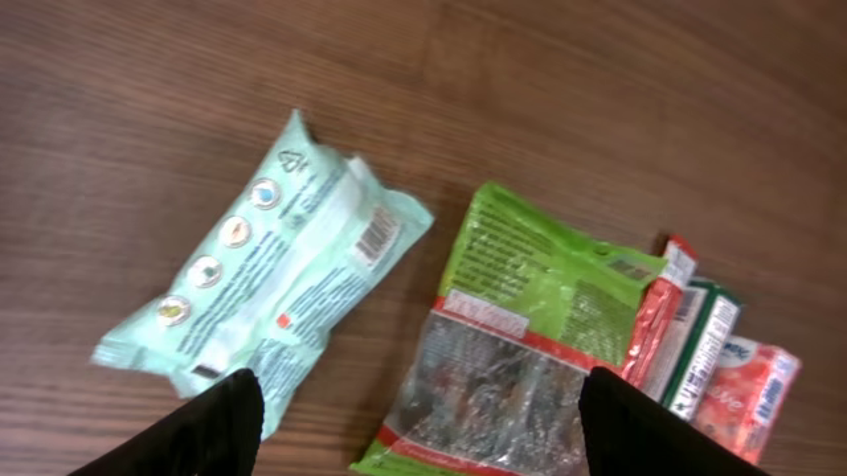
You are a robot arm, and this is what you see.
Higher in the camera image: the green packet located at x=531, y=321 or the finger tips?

the green packet located at x=531, y=321

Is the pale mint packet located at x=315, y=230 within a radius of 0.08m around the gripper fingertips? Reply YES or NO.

NO

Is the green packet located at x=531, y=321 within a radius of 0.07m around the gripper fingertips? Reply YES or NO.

NO

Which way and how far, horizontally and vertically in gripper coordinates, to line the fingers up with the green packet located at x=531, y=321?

right by 0.059m; down by 0.072m

